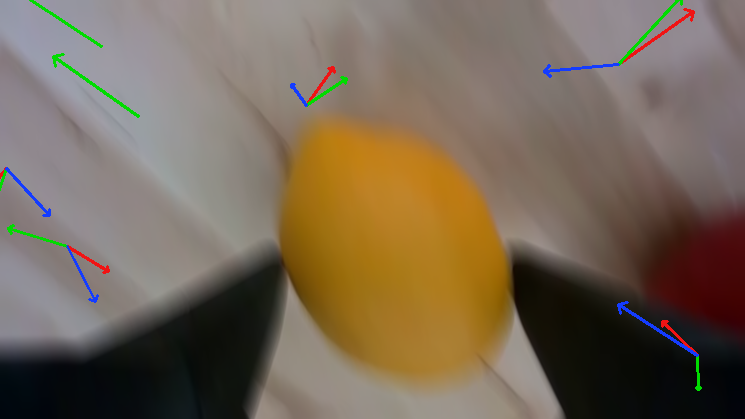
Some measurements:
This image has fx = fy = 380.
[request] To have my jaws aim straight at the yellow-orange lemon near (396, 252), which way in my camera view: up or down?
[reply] up
